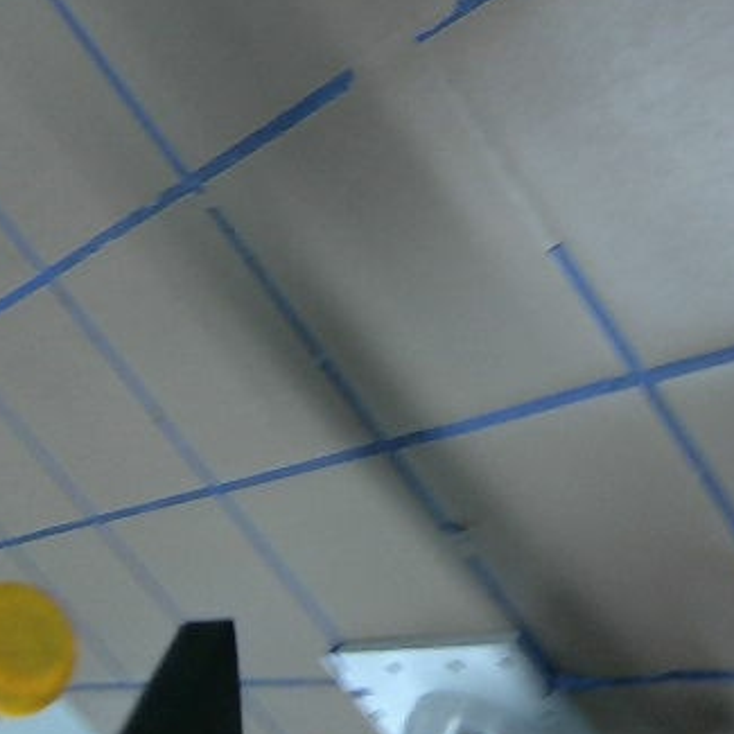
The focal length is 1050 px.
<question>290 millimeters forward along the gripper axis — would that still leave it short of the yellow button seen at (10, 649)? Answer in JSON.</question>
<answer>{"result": false}</answer>
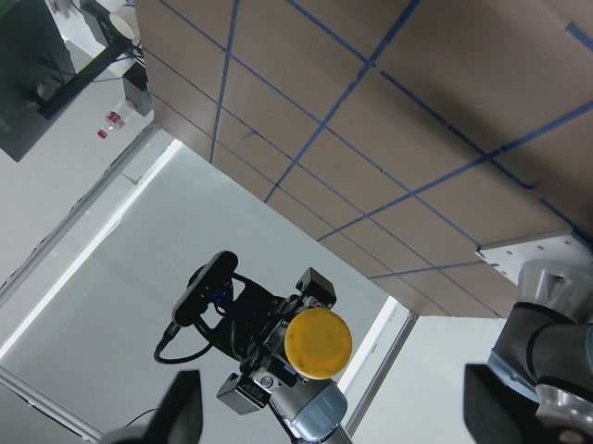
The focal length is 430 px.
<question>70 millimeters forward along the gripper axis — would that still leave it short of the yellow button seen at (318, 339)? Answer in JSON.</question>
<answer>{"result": true}</answer>
